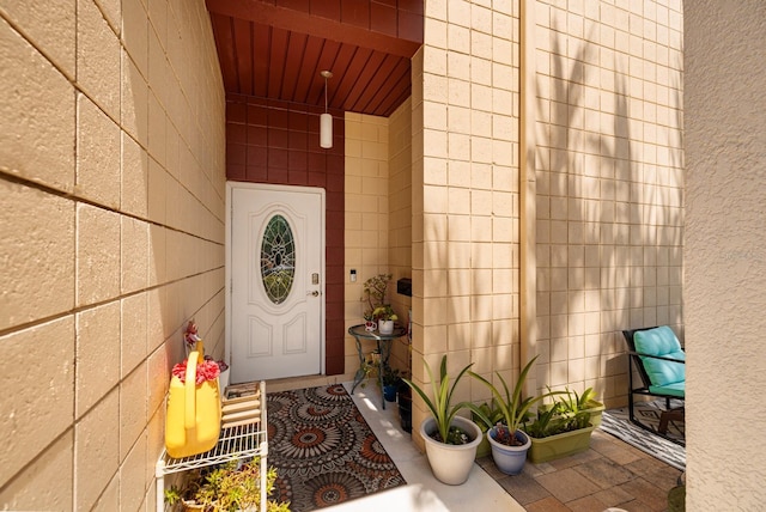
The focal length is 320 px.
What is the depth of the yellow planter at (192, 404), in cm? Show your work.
Edge pixels: (197, 351), (188, 457)
Real span ≈ 31.9 cm
Span in pixels = √((197 - 188)² + (457 - 351)²) = 106 px
Depth = focal length × real span / span in pixels = 320 × 31.9 / 106 = 96.3 cm
